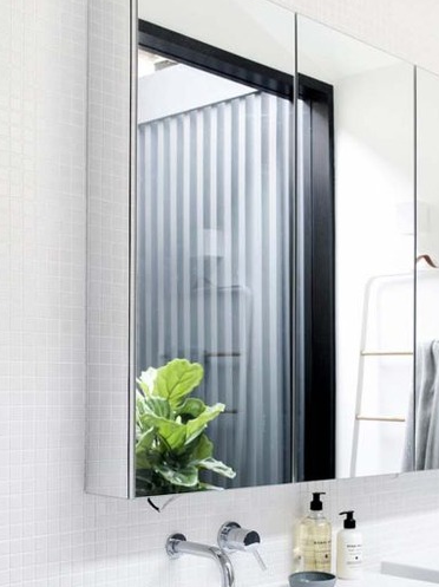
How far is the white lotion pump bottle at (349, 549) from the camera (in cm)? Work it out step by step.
Endpoints: (349, 510), (349, 578)
Actual size ≈ 16.7 cm
Size in the image = 578 - 510 = 68 px
Focal length ≈ 950 px
Depth = focal length × actual size / size in the image = 950 × 16.7 / 68 = 233.3 cm
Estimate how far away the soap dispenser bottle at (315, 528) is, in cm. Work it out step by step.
Endpoints: (313, 492), (312, 572)
Actual size ≈ 19.1 cm
Size in the image = √((313 - 312)² + (572 - 492)²) = 80 px
Depth = focal length × actual size / size in the image = 950 × 19.1 / 80 = 226.8 cm
